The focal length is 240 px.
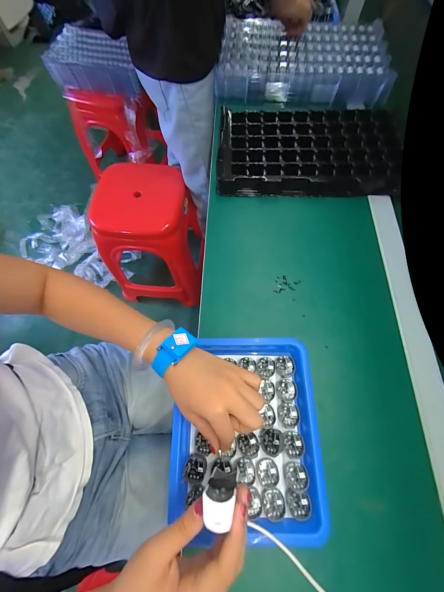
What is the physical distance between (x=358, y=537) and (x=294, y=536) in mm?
79

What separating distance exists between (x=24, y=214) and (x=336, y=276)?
158.5cm

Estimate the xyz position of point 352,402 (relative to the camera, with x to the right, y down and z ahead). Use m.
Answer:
(0.173, 0.141, 0.323)

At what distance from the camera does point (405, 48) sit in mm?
468

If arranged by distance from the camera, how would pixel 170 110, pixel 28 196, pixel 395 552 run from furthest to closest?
pixel 28 196 > pixel 170 110 > pixel 395 552

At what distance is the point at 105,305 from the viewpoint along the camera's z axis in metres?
0.301

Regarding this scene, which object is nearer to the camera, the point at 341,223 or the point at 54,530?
the point at 54,530

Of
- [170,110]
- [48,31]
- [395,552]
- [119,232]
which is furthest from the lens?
[48,31]

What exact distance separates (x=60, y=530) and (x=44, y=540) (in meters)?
0.017

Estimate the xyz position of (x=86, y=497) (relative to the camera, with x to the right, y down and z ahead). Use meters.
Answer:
(-0.197, 0.291, 0.353)

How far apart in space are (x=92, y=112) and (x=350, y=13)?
0.903 m

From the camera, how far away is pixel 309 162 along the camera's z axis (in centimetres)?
45.7

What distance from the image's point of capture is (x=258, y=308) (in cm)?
38.6

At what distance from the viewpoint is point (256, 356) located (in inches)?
13.50

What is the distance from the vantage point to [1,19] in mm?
1474

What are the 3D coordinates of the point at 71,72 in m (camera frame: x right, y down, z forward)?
(-0.543, -0.805, 0.877)

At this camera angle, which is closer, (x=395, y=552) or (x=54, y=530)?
(x=395, y=552)

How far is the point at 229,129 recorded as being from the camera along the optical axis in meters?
0.493

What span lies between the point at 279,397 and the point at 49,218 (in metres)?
1.429

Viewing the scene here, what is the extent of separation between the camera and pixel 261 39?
1.805 ft

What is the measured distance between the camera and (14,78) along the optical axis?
1498 mm

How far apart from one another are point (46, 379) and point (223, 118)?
57.8cm

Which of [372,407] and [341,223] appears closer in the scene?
[372,407]
